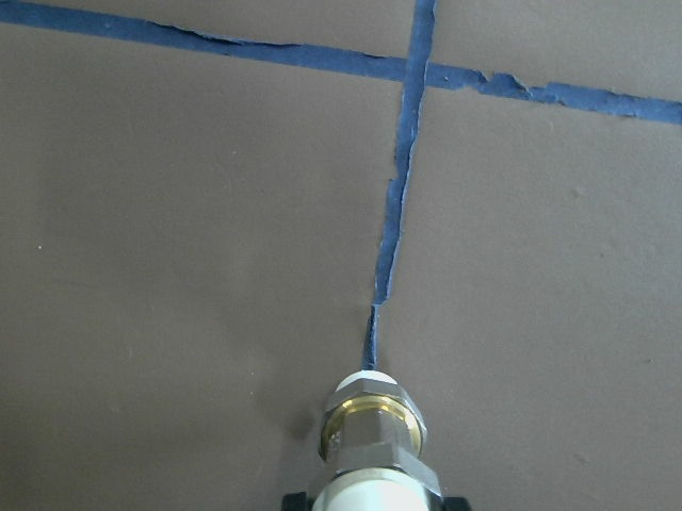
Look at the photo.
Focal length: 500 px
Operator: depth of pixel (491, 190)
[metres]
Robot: Roughly 0.224 m.
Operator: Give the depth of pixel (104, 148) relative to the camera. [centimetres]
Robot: Roughly 21.8 cm.
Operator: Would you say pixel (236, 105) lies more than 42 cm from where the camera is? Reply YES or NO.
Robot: NO.
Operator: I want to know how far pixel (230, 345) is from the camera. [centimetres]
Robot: Roughly 22.8 cm.
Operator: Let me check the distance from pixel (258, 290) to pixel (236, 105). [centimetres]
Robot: Roughly 8.2 cm.
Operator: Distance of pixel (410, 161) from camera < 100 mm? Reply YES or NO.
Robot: NO.
